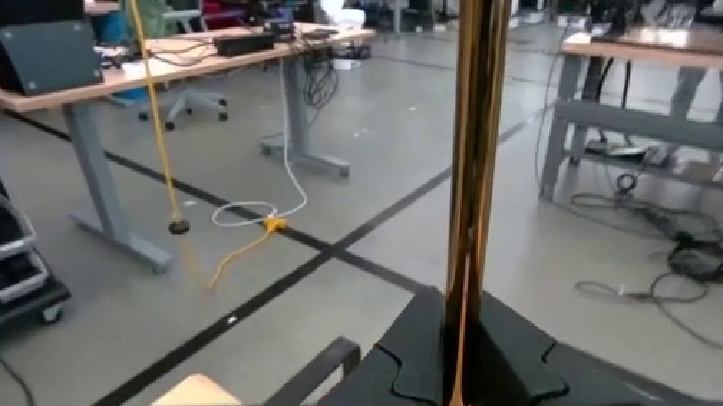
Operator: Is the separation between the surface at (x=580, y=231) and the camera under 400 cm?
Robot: yep
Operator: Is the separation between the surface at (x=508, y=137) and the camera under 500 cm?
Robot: yep
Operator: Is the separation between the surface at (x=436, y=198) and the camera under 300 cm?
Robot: yep
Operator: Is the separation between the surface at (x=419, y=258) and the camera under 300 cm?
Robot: yep
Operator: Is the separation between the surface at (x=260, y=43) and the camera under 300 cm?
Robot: yep
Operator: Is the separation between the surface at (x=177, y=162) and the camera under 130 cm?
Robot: nope
